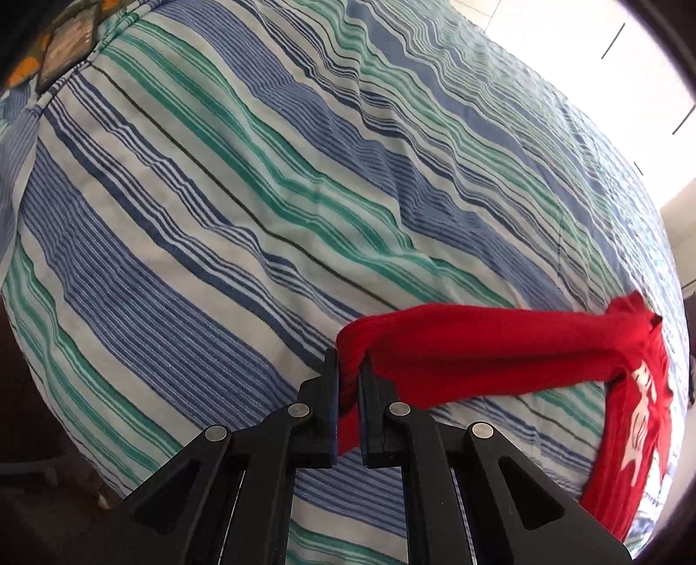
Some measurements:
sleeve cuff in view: yes
